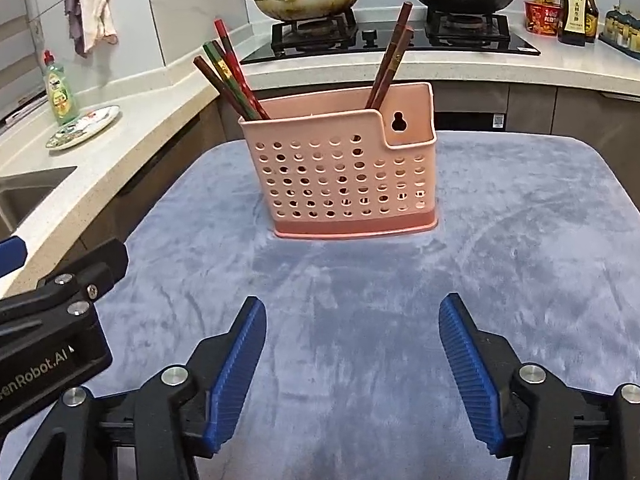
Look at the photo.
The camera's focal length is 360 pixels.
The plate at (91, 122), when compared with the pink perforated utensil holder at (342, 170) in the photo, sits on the left.
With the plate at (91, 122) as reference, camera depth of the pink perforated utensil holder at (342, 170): closer.
